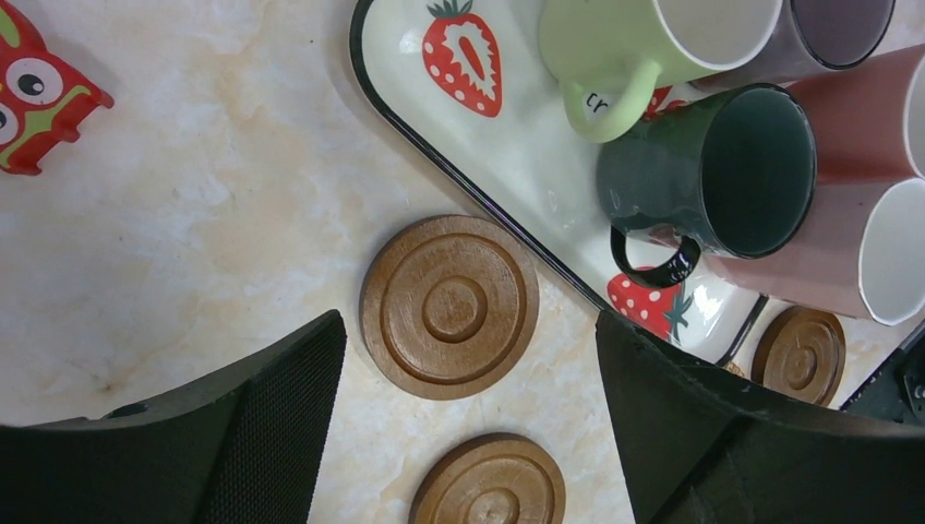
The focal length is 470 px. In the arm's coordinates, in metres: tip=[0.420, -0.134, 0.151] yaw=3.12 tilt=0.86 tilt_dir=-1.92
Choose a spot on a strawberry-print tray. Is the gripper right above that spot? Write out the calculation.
Strawberry-print tray: pixel (457, 84)
Going straight down, the gripper lands at: (394, 283)
Offset right in the picture ~ 0.038 m
Offset up in the picture ~ 0.112 m
Picture right, in the arm's axes = (cos(yaw), sin(yaw)) = (cos(3.12), sin(3.12)) = (-1.000, 0.022)
Picture up, in the arm's axes = (-sin(yaw), cos(yaw)) = (-0.022, -1.000)
Move = offset right * picture right + offset up * picture up = 0.038 * (-1.000, 0.022) + 0.112 * (-0.022, -1.000) = (-0.040, -0.111) m
Goal = tip + move = (0.420, -0.134) + (-0.040, -0.111) = (0.380, -0.245) m
Distance to move = sqrt((-0.040)**2 + (-0.111)**2) = 0.118 m
Lined up (within 0.02 m)? 0.118 >= 0.02, so no
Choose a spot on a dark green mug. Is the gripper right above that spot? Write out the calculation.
Dark green mug: pixel (721, 150)
Going straight down, the gripper lands at: (394, 283)
Offset right in the picture ~ 0.197 m
Offset up in the picture ~ 0.078 m
Picture right, in the arm's axes = (cos(yaw), sin(yaw)) = (cos(3.12), sin(3.12)) = (-1.000, 0.022)
Picture up, in the arm's axes = (-sin(yaw), cos(yaw)) = (-0.022, -1.000)
Move = offset right * picture right + offset up * picture up = 0.197 * (-1.000, 0.022) + 0.078 * (-0.022, -1.000) = (-0.199, -0.074) m
Goal = tip + move = (0.420, -0.134) + (-0.199, -0.074) = (0.221, -0.208) m
Distance to move = sqrt((-0.199)**2 + (-0.074)**2) = 0.212 m
Lined up (within 0.02 m)? 0.212 >= 0.02, so no
